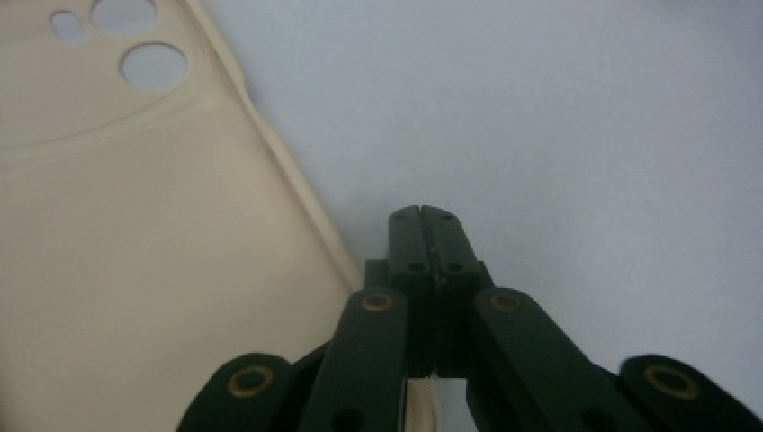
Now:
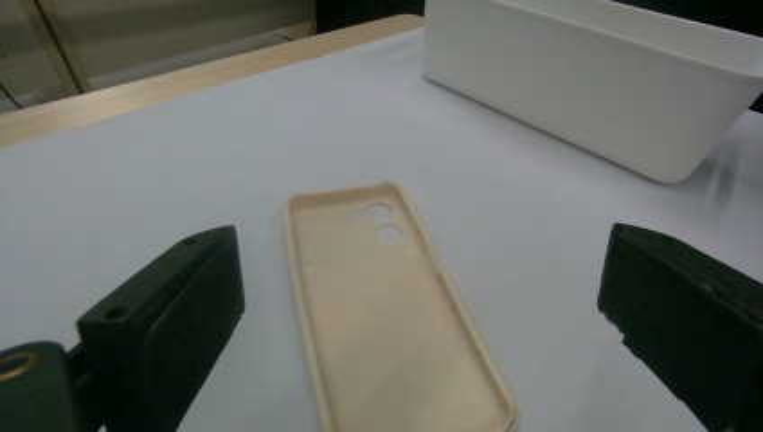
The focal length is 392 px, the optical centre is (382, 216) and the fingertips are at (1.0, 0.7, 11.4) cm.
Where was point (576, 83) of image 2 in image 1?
out of view
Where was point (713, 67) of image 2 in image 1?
out of view
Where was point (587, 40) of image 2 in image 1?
out of view
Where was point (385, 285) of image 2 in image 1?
[159, 184]
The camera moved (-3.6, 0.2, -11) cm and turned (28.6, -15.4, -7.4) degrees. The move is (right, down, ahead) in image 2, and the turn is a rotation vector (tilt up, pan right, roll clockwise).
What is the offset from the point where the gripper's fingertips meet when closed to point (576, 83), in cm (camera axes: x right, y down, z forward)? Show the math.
Same point in image 1: out of view, so can't triangulate
Depth by eye ≈ 31.0 cm
Right of the camera ≈ 15.5 cm
Down from the camera ≈ -10.6 cm
From the fingertips = (right, down, depth) - fingertips = (15.5, -10.6, 31.0) - (1.0, 0.7, 11.4) = (14.5, -11.3, 19.6) cm
Would closing now pinch that exact spot? no
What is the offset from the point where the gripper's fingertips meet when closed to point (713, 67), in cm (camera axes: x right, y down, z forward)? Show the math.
Same point in image 1: out of view, so can't triangulate
Depth by eye ≈ 24.7 cm
Right of the camera ≈ 21.1 cm
Down from the camera ≈ -9.5 cm
From the fingertips = (right, down, depth) - fingertips = (21.1, -9.5, 24.7) - (1.0, 0.7, 11.4) = (20.1, -10.2, 13.3) cm
Would closing now pinch that exact spot? no
